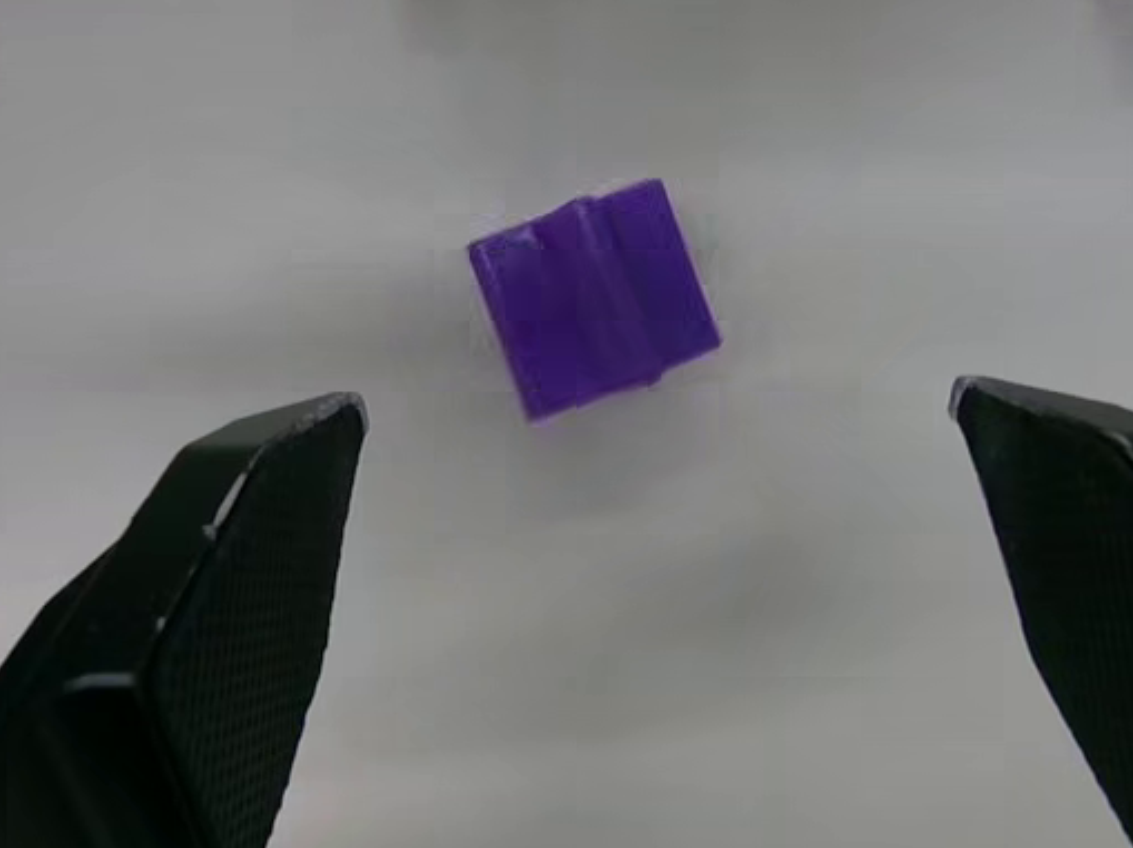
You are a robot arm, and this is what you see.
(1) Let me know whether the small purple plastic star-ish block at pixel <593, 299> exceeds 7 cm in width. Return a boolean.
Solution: False
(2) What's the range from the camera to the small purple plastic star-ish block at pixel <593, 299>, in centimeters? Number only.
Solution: 13.2
